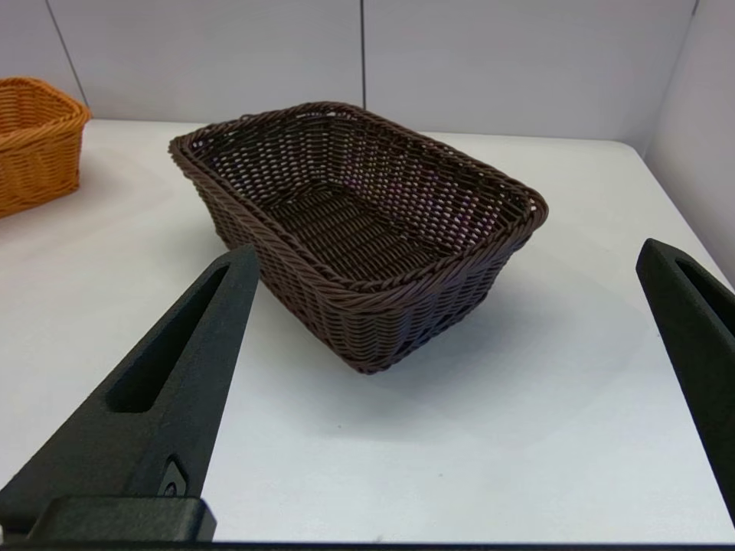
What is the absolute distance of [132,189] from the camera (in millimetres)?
640

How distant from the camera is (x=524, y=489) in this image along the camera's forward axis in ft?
1.005

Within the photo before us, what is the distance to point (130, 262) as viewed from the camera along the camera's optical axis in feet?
1.696

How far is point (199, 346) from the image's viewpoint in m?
0.091

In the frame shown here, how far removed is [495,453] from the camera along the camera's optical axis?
32.7 centimetres

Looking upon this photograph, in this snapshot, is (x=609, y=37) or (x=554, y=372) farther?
(x=609, y=37)

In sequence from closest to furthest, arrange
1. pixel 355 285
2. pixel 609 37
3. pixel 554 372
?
1. pixel 355 285
2. pixel 554 372
3. pixel 609 37

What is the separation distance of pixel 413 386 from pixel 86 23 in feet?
2.290

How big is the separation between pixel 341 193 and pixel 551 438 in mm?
359

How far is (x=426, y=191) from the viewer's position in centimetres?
47.3

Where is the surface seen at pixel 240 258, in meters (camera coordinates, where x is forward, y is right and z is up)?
(0.117, -0.029, 0.004)

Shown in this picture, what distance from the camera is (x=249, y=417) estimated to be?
36.3cm

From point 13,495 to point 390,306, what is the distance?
0.250 meters

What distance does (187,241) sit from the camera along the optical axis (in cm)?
54.2

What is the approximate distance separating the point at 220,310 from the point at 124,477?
3.8cm

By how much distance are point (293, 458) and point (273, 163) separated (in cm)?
33.0

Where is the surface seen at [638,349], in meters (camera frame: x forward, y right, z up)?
(0.389, 0.222, -0.061)

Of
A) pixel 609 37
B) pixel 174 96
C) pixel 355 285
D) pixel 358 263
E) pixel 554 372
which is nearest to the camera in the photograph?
pixel 355 285

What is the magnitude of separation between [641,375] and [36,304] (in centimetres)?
52.8

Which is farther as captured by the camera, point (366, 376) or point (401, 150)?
point (401, 150)

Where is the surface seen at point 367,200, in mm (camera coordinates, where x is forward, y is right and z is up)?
(553, 1, 83)

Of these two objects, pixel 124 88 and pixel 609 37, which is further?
pixel 124 88

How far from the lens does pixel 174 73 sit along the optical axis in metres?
0.744
